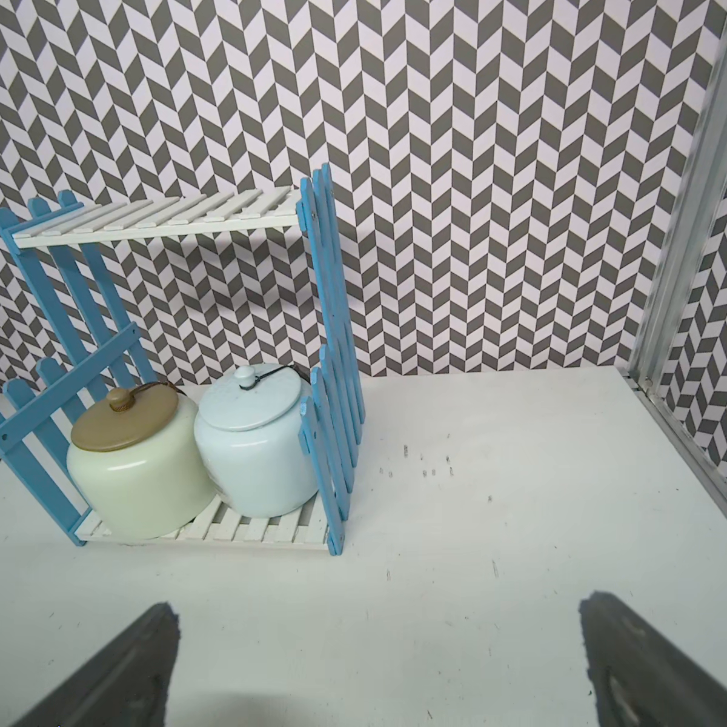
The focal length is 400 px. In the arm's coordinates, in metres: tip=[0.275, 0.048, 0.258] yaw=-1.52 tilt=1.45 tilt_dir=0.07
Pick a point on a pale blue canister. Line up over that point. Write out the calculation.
Pale blue canister: pixel (254, 459)
Where the gripper would land: below the picture
Gap right in the picture ≈ -0.110 m
Gap up in the picture ≈ 0.217 m
Picture right, in the arm's axes = (cos(yaw), sin(yaw)) = (cos(-1.52), sin(-1.52)) = (0.051, -0.999)
Picture up, in the arm's axes = (-sin(yaw), cos(yaw)) = (0.999, 0.051)
Move = gap right * picture right + gap up * picture up = -0.110 * (0.051, -0.999) + 0.217 * (0.999, 0.051) = (0.211, 0.121) m
New position = tip + move = (0.275, 0.048) + (0.211, 0.121) = (0.486, 0.169) m
Distance to move = sqrt(0.211^2 + 0.121^2) = 0.243 m
Already lined up (within 0.02 m)? 0.243 >= 0.02, so no
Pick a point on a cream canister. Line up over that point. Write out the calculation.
Cream canister: pixel (137, 478)
Where the gripper would land: below the picture
Gap right in the picture ≈ -0.226 m
Gap up in the picture ≈ 0.217 m
Picture right, in the arm's axes = (cos(yaw), sin(yaw)) = (cos(-1.52), sin(-1.52)) = (0.051, -0.999)
Picture up, in the arm's axes = (-sin(yaw), cos(yaw)) = (0.999, 0.051)
Move = gap right * picture right + gap up * picture up = -0.226 * (0.051, -0.999) + 0.217 * (0.999, 0.051) = (0.205, 0.237) m
New position = tip + move = (0.275, 0.048) + (0.205, 0.237) = (0.480, 0.285) m
Distance to move = sqrt(0.205^2 + 0.237^2) = 0.313 m
Already lined up (within 0.02 m)? 0.313 >= 0.02, so no
